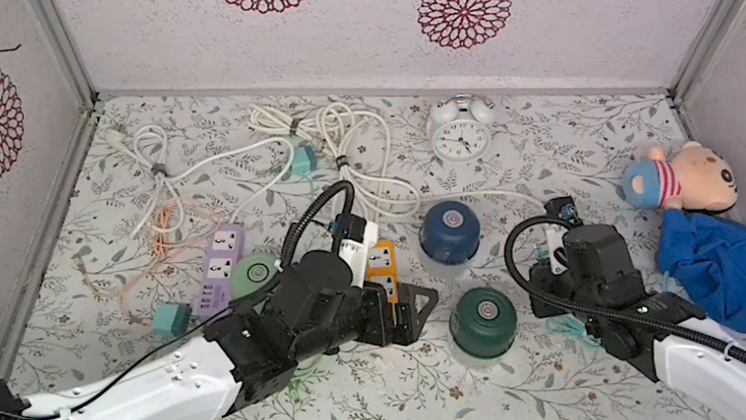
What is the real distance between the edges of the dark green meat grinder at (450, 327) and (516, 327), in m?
0.087
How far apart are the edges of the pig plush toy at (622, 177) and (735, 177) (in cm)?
17.6
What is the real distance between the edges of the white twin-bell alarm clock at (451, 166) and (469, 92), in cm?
13.6
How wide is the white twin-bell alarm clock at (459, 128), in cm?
11.5
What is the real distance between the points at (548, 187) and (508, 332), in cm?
35.3
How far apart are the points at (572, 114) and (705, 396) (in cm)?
72.5
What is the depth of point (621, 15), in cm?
115.3
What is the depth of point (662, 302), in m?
0.638
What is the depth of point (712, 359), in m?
0.553
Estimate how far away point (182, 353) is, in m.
0.564
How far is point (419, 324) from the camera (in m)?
0.713
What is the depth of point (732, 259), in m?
0.947
